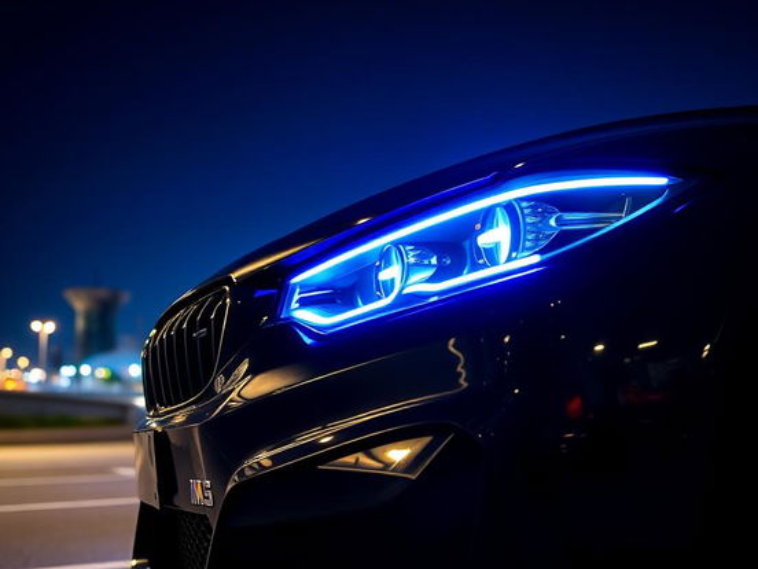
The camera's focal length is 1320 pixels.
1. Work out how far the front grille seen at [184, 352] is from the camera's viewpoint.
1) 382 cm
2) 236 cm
2
